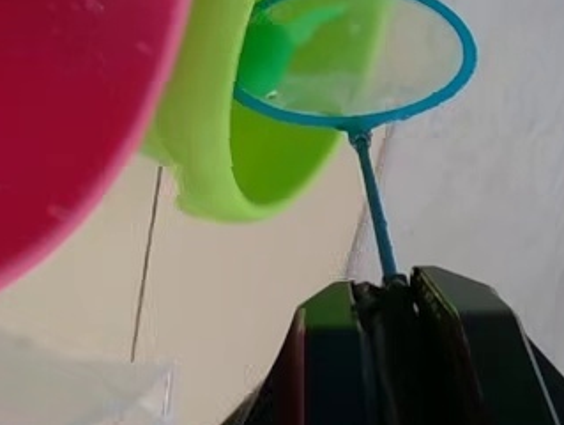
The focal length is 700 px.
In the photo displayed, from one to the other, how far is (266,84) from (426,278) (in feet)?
0.368

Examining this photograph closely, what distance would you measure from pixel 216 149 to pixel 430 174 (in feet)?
1.607

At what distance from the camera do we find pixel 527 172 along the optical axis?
0.622m

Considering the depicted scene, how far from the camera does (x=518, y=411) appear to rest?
0.060 m

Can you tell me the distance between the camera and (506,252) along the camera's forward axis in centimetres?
65.2

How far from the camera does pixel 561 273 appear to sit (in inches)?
24.79

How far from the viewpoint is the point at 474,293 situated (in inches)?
2.98

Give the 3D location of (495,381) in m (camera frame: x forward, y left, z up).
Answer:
(0.062, -0.020, -0.016)

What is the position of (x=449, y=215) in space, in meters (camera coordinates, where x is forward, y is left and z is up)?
(0.671, -0.164, -0.003)

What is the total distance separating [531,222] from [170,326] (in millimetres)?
378

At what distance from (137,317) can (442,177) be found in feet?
1.270

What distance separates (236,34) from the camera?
0.189 meters

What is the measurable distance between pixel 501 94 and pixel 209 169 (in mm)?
467

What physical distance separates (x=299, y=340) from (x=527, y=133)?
23.25 inches

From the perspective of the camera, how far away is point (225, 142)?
0.681 feet

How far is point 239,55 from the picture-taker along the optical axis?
194 mm

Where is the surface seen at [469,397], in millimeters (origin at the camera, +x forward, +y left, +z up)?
(61, -17, -17)

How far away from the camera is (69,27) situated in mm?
150
